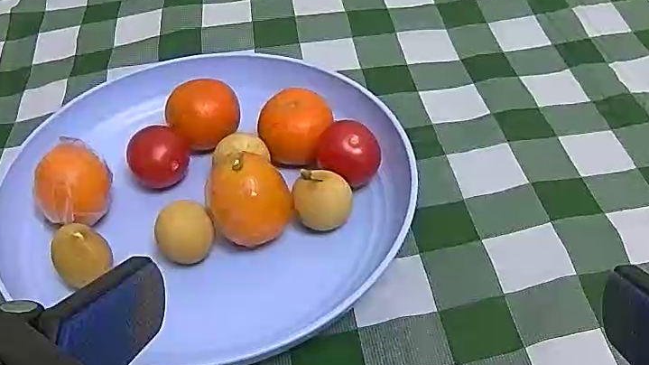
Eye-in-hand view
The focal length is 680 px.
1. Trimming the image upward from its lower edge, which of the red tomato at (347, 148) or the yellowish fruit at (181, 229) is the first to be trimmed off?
the yellowish fruit
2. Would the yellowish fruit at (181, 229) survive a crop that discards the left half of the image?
no
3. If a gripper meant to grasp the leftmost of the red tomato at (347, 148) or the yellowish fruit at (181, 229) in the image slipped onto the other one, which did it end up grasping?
the red tomato
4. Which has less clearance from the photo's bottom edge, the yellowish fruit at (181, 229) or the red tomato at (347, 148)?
the yellowish fruit
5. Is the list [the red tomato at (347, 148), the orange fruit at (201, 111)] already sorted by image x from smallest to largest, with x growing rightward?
no
